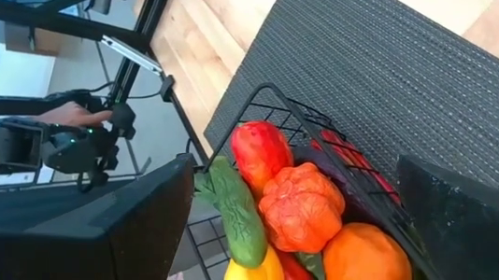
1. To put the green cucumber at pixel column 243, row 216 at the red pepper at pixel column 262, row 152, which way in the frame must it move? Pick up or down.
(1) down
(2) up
(2) up
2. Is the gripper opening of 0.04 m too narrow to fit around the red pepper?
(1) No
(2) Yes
(2) Yes
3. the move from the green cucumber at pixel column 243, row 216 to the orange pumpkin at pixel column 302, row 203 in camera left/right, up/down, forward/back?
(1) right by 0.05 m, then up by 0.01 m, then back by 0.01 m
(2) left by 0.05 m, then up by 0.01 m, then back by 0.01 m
(1) right by 0.05 m, then up by 0.01 m, then back by 0.01 m
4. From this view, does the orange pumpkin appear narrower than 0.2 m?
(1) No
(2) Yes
(2) Yes
